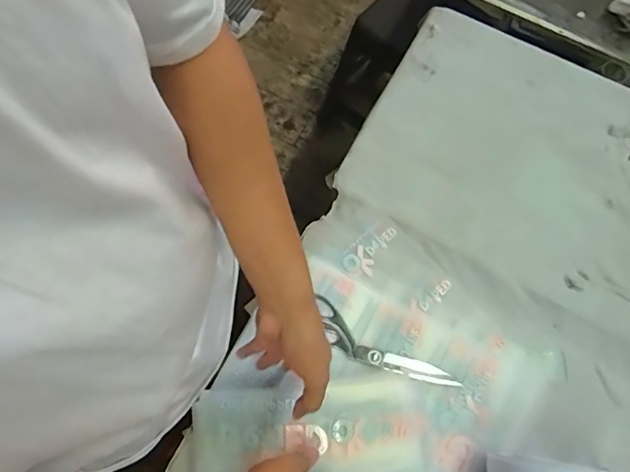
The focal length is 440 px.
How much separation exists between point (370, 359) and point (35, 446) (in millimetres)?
392

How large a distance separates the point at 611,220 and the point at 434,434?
0.416m

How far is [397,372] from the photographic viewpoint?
0.569m

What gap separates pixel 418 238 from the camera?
2.109 feet

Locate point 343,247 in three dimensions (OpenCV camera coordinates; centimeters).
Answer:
(4.0, 1.6, 63.0)

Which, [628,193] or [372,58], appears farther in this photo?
[372,58]

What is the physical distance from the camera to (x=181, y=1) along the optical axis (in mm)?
289

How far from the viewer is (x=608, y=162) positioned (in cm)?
71.4

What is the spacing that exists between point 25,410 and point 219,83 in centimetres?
25.5

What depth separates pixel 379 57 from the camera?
4.076 feet

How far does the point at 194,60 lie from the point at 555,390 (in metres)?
0.579

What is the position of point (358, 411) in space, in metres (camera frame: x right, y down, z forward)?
(0.049, 0.205, 0.522)

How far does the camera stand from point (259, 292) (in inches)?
16.10

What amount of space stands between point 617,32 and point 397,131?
0.448 metres

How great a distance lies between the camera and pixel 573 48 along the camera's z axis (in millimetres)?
784

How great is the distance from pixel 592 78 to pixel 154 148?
75.0 centimetres

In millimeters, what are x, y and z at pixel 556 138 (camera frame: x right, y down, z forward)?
(375, -152, 724)

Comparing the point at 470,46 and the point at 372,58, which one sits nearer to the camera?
the point at 470,46

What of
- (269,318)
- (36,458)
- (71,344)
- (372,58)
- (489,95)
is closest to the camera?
(71,344)

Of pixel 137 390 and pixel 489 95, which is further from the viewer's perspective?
pixel 489 95

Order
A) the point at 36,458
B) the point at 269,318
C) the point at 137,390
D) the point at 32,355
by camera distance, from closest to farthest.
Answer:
1. the point at 32,355
2. the point at 36,458
3. the point at 137,390
4. the point at 269,318

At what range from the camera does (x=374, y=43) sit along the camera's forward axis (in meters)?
1.236

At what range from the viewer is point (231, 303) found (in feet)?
1.902
